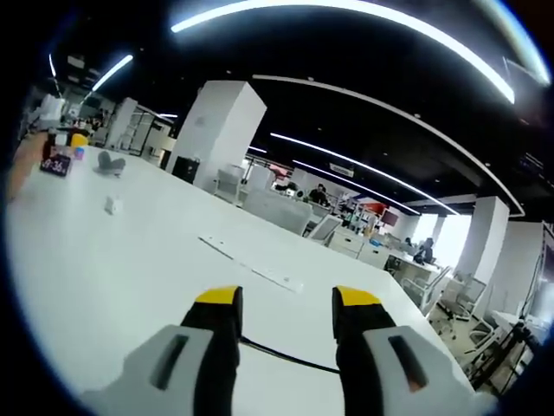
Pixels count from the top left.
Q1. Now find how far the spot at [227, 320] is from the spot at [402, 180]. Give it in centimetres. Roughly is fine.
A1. I'd say 553 cm.

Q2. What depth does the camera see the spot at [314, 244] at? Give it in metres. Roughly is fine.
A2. Approximately 0.95 m.

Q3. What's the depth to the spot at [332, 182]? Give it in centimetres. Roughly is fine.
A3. Somewhere near 478 cm.

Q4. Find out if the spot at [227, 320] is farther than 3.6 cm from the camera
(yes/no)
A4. yes

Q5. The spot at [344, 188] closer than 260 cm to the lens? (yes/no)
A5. no

